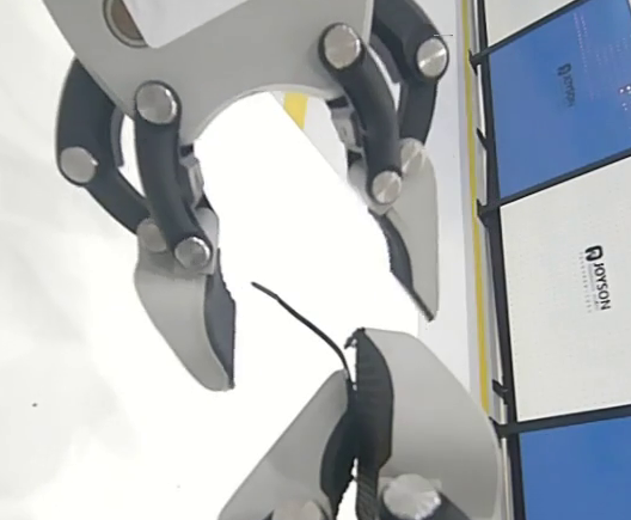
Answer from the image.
How far off is the spot at pixel (543, 265) from the spot at pixel (317, 169) (centimeters)? Round it.
approx. 198 centimetres
Estimate the extra distance from the camera to the spot at pixel (588, 337) compared with the spot at pixel (378, 133). In centimeters, please. Round it.
approx. 176 centimetres
Where along the depth axis is the spot at pixel (127, 99), counting from the camera (centimeters)? Round it.
approx. 14 centimetres
Say whether the spot at pixel (386, 153) sits closer to the lens than the spot at pixel (317, 169) does.
yep
